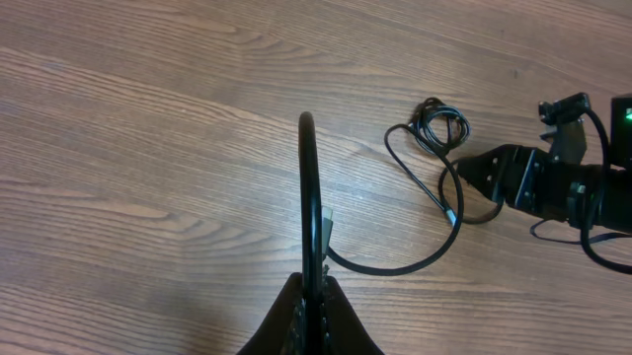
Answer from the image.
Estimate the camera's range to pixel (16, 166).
394 millimetres.
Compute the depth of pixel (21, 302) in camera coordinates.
368 millimetres.
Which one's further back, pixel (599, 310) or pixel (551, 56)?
Pixel (551, 56).
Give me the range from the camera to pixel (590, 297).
481 millimetres.
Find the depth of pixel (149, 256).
398 millimetres.
